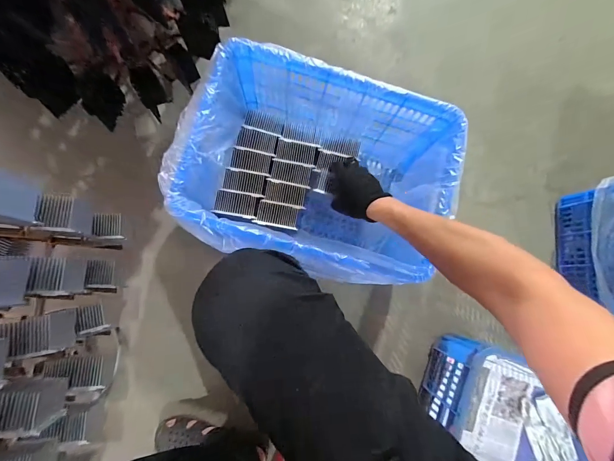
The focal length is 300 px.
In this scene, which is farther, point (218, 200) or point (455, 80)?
point (455, 80)

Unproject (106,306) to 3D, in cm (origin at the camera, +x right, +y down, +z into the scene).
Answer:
(-50.6, 19.3, 74.8)

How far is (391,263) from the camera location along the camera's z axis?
0.543m

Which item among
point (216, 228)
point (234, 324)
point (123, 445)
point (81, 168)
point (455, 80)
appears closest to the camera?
point (234, 324)

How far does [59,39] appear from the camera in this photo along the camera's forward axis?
588mm

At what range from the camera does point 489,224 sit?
0.859 meters

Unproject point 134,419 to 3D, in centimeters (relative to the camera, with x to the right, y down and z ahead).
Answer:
(-40.3, 44.1, 68.9)

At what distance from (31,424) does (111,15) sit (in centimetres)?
75.6

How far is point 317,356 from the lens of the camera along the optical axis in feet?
1.065

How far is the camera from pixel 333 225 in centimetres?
77.6

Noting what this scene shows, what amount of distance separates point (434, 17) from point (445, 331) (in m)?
0.877

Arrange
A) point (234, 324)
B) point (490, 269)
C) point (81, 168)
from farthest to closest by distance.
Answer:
point (81, 168), point (490, 269), point (234, 324)

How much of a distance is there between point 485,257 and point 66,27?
2.786ft

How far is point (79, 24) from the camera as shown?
1.970ft

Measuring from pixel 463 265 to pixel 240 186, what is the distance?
1.673ft

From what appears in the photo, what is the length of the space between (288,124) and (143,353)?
663 mm

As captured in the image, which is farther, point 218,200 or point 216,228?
point 218,200

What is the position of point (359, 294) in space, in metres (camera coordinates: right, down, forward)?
(0.135, 0.164, 0.759)

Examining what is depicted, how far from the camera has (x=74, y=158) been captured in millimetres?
730

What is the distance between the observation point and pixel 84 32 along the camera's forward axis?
61.1 centimetres

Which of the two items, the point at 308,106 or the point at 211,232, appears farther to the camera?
the point at 308,106

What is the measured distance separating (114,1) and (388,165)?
2.323 feet

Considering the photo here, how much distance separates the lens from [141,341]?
2.364 ft
